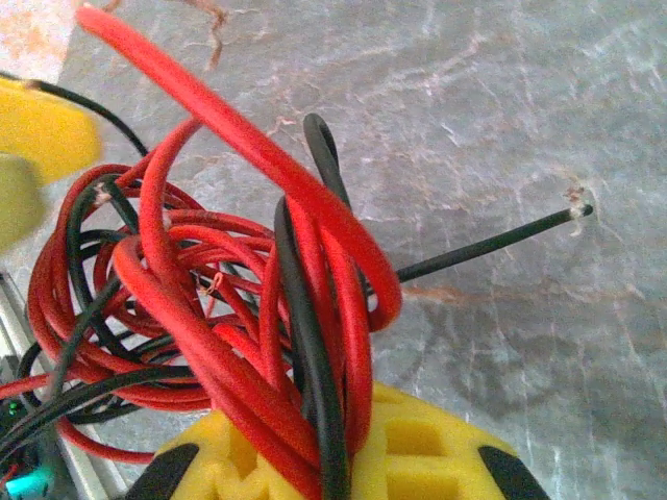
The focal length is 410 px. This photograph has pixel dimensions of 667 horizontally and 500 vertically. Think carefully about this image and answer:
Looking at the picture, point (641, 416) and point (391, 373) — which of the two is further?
point (391, 373)

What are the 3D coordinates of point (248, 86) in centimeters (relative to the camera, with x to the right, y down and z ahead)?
(-5.3, -9.5, 24.1)

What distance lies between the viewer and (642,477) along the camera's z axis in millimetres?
105

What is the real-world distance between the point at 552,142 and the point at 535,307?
0.054m

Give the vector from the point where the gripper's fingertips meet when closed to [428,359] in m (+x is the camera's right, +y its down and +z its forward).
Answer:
(0.032, 0.005, 0.052)

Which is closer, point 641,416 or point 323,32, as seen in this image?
point 641,416

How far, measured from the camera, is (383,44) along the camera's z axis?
7.16 inches

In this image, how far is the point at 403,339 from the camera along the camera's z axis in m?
0.153

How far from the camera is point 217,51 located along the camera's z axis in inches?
10.64

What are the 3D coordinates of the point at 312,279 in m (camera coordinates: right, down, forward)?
(-0.004, 0.005, 0.062)

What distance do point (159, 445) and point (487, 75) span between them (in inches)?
10.17

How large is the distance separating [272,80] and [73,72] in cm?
37.0

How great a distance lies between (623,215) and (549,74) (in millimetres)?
53

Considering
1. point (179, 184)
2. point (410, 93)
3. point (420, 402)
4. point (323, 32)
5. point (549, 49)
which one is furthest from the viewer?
point (179, 184)

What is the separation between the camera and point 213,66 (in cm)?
27.1

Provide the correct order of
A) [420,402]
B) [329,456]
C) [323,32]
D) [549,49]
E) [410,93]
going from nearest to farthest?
[329,456], [420,402], [549,49], [410,93], [323,32]

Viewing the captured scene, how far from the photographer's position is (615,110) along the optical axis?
121mm

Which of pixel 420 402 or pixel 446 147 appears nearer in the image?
pixel 420 402

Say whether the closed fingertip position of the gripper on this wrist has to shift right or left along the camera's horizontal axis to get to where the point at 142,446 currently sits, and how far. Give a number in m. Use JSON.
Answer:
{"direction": "left", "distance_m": 0.122}

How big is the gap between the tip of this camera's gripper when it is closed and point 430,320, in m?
0.064

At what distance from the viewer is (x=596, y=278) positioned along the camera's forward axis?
118 mm

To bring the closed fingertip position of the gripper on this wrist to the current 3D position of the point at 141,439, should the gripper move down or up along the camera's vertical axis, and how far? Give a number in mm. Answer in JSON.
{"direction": "down", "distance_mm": 86}

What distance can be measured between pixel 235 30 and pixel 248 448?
10.51 inches

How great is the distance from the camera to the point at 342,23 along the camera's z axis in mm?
200

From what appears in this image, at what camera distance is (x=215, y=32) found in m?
0.276

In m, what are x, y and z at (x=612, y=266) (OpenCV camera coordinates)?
(0.079, 0.006, 0.116)

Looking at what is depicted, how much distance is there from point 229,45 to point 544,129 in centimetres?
21.0
